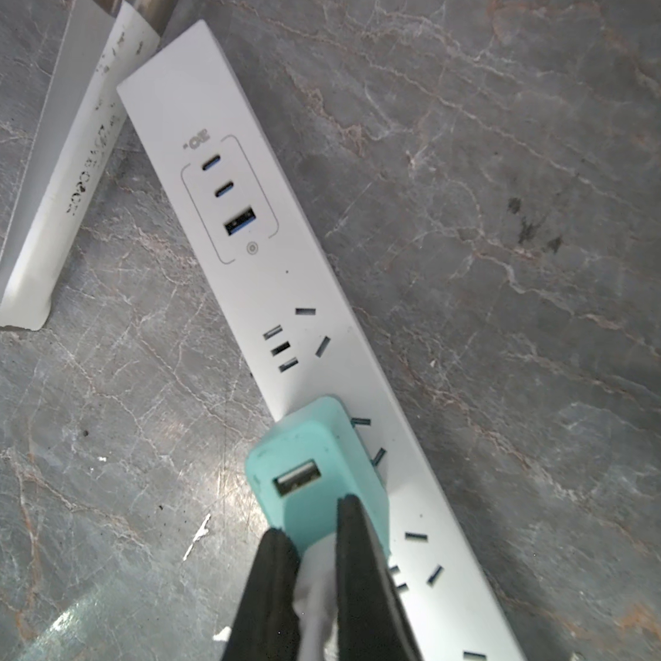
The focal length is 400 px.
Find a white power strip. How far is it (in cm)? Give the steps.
Location: (303, 344)
Edges: (268, 407), (374, 355)
Size in pixels = √((374 - 268)² + (407 - 355)²) = 118 px
True size ≈ 4.0 cm
Depth = focal length · true size / size in pixels = 400 · 4.0 / 118 = 13.6 cm
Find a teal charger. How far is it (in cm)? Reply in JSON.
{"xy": [307, 464], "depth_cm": 9.5}
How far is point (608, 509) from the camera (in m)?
0.150
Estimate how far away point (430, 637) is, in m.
0.132
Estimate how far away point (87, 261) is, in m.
0.187
